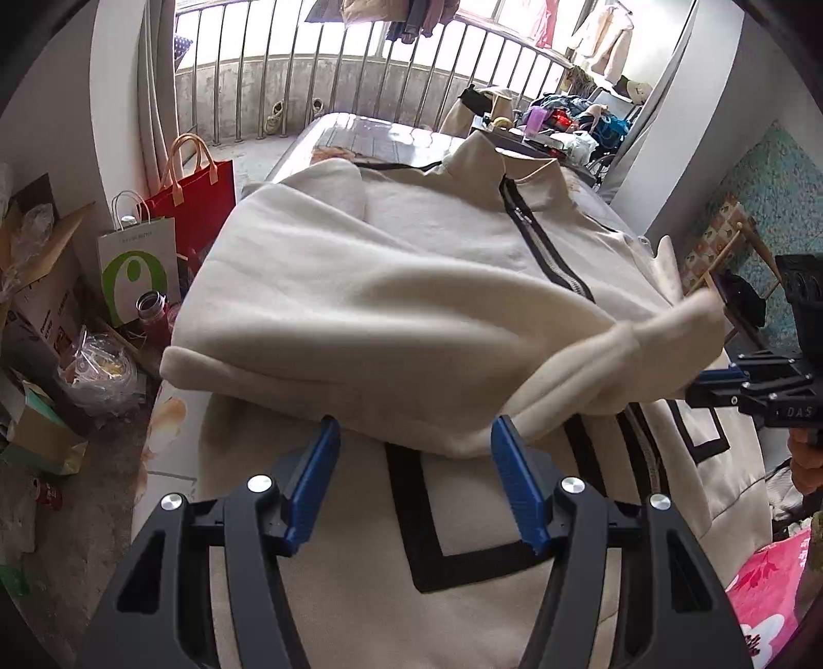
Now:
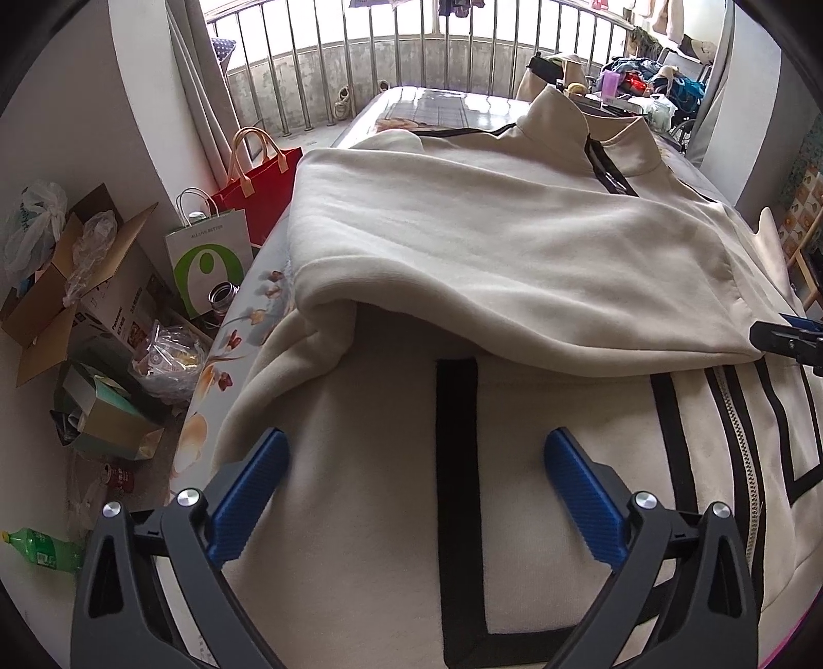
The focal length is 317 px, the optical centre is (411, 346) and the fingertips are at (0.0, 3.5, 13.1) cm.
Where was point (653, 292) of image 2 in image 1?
[548, 314]
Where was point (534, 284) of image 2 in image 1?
[449, 305]
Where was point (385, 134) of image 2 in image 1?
[328, 163]
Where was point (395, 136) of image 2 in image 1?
[338, 165]
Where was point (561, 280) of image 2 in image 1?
[470, 303]
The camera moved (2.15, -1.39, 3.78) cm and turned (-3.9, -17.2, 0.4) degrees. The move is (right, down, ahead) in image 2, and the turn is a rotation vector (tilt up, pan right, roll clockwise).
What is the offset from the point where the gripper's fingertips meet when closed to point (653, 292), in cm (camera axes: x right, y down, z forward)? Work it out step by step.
In image 1: (548, 314)
Lens distortion: too large to triangulate
Depth by eye ≈ 14.0 cm
Right of the camera ≈ 13.8 cm
Down from the camera ≈ -3.1 cm
From the fingertips = (right, down, depth) − fingertips = (13.8, -3.1, 14.0) − (0.0, 3.5, 13.1) = (13.8, -6.6, 0.9) cm
Between the fingers? no
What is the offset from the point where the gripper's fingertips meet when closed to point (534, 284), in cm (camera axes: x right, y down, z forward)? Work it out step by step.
In image 1: (449, 305)
Lens distortion: too large to triangulate
Depth by eye ≈ 13.8 cm
Right of the camera ≈ 5.8 cm
Down from the camera ≈ -2.9 cm
From the fingertips = (right, down, depth) − fingertips = (5.8, -2.9, 13.8) − (0.0, 3.5, 13.1) = (5.8, -6.4, 0.7) cm
Between the fingers? no
